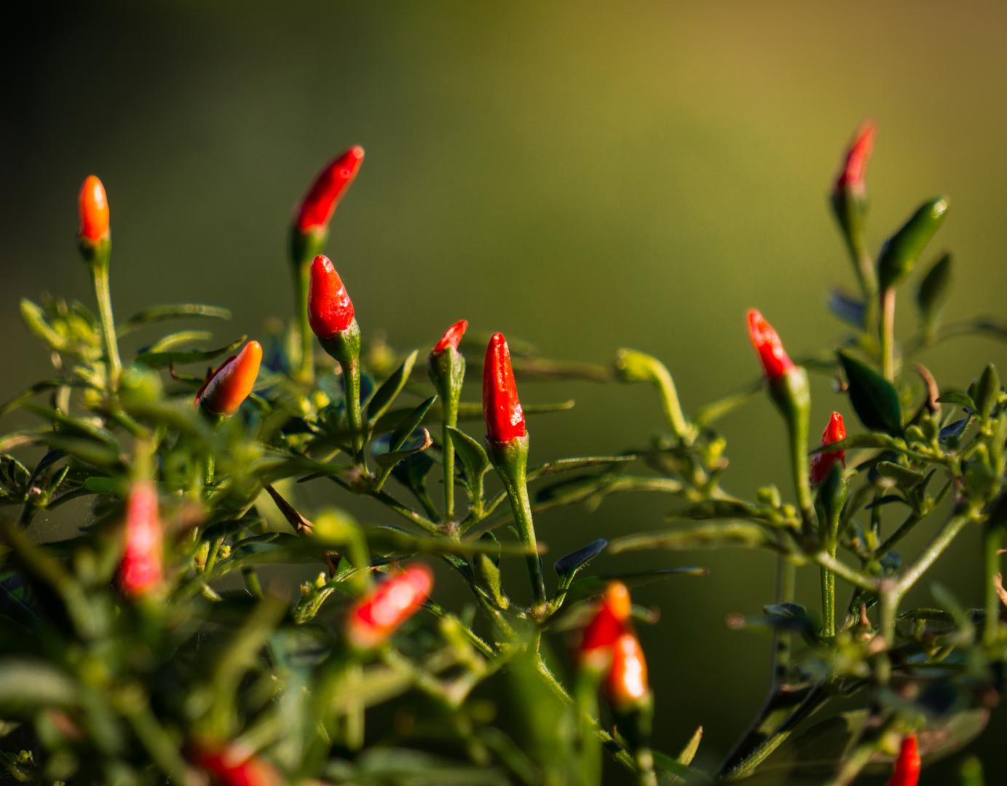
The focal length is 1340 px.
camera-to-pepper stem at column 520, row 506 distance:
303 millimeters
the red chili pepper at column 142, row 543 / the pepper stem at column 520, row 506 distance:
109 millimeters
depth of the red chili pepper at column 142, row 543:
213 millimeters
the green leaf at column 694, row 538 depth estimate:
245 millimeters
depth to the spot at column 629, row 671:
242 millimeters
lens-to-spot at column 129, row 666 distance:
216 millimeters
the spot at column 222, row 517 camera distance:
273 millimeters
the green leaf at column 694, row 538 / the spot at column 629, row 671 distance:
27 millimeters
